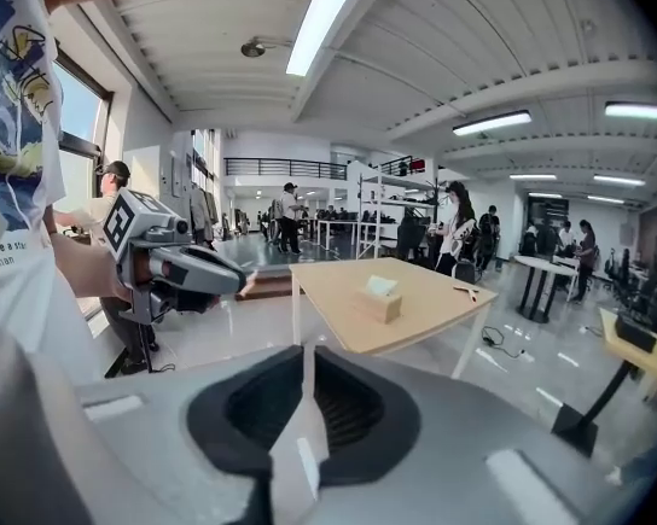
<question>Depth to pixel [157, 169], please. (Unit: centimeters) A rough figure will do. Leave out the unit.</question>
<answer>108</answer>
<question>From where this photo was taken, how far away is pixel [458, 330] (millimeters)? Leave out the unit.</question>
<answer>1779</answer>
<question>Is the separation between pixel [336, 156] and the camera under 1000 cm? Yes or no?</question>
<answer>yes</answer>
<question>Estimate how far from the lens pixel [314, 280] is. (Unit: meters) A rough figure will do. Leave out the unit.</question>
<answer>1.10</answer>
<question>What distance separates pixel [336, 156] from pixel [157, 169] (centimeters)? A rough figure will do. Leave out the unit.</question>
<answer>537</answer>
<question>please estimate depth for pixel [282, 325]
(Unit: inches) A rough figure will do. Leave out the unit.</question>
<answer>73</answer>
